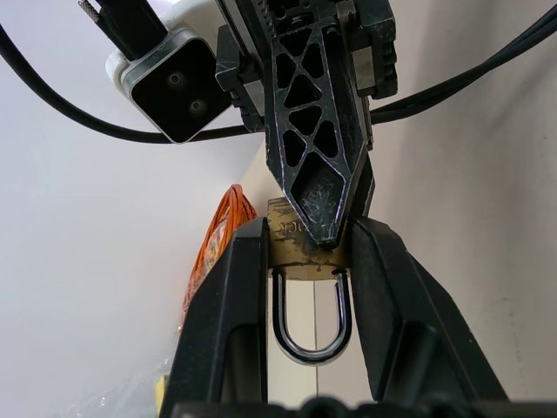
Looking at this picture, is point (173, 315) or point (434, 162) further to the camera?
point (173, 315)

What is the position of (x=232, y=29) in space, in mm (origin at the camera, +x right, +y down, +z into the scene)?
(-15, -60, 113)

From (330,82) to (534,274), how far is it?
14.1cm

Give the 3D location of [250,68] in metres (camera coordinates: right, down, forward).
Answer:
(-0.010, -0.051, 0.123)

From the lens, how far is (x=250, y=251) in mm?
75

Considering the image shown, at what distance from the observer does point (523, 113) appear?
0.191 metres

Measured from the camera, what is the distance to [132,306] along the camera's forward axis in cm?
60.8

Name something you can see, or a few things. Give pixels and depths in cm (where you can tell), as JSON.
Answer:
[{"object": "silver U-shaped shackle", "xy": [309, 326]}, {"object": "brass padlock", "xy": [291, 245], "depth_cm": 8.9}]

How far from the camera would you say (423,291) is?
2.57 inches

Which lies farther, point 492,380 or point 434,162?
point 434,162

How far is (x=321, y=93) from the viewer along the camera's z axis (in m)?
0.094

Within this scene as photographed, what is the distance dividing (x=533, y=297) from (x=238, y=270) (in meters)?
0.156

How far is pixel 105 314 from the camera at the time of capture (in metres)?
0.588

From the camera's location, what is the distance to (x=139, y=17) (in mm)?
134

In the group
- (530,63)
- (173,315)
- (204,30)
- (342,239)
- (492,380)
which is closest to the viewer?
(492,380)

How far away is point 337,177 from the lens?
0.090 m

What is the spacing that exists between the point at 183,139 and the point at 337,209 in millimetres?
109

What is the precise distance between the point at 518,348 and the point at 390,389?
5.05 inches
